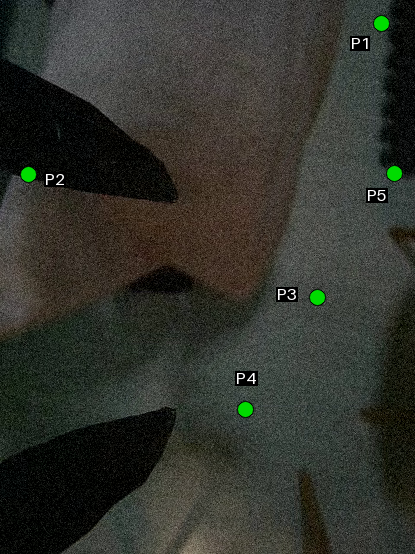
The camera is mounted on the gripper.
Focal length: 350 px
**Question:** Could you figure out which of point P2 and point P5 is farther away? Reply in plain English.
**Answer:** For point P2 versus point P5, the deeper object is point P5.

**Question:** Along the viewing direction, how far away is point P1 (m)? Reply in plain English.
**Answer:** In camera coordinates, point P1 has a depth of 0.806 metres.

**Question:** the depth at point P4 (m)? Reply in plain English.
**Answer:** In this image, the depth of point P4 is roughly 0.689 metres.

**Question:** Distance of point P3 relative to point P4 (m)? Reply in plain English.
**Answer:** The segment joining point P4 and point P3 has a length of 0.264 metres.

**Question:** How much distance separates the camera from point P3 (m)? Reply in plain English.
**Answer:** Point P3 has a depth from the camera of 0.708 metres.

